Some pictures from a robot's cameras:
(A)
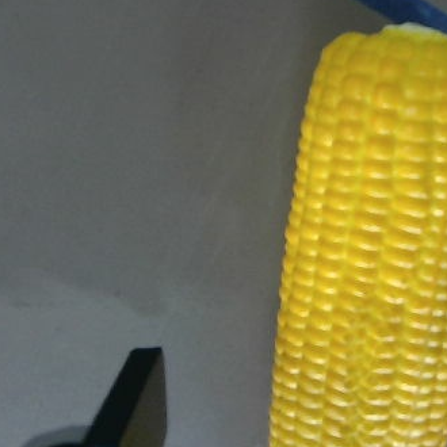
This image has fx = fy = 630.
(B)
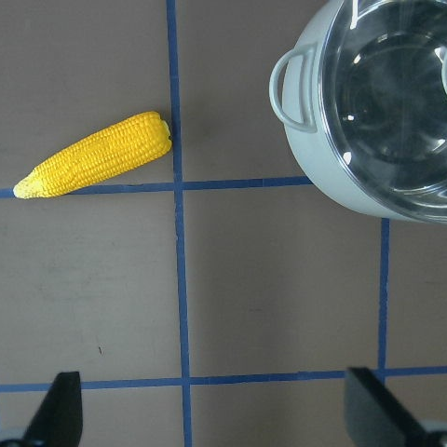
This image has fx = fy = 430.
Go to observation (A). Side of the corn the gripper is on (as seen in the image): left
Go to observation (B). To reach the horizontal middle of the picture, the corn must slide right.
